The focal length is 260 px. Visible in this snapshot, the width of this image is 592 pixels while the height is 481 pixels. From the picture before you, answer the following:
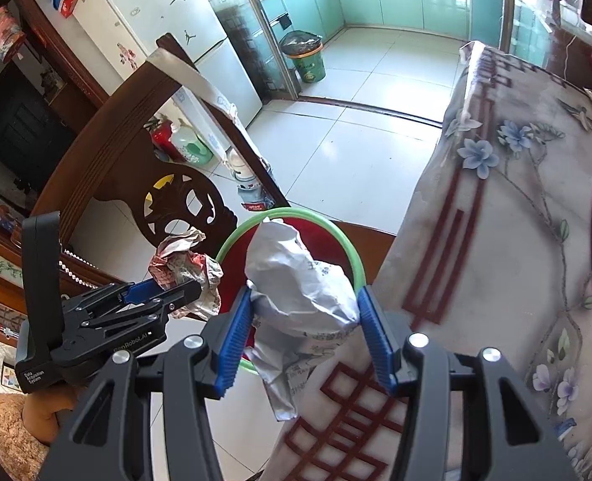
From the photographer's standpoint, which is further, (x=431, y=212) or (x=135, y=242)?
(x=135, y=242)

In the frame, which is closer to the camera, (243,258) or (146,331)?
(146,331)

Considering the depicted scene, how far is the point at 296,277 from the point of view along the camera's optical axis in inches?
4.35

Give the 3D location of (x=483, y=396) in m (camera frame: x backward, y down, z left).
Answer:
(-0.045, 0.043, -0.049)

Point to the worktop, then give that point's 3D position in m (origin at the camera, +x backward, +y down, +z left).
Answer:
(496, 224), at (-0.214, -0.014, -0.215)

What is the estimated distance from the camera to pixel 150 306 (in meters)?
0.159

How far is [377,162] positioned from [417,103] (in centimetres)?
53.9

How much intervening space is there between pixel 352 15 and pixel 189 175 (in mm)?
2636

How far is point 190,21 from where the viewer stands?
881 millimetres

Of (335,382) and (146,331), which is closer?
(146,331)

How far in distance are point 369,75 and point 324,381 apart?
186.5cm

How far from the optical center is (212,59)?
3.691 ft

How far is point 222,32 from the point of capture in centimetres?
107.9

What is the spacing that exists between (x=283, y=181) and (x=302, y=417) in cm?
119.4

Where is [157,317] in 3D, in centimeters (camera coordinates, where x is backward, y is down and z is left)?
(-14.3, 5.1, 8.9)

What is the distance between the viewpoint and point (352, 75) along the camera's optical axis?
1531 mm

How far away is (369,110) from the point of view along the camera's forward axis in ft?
4.369

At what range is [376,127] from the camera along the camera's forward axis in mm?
1264
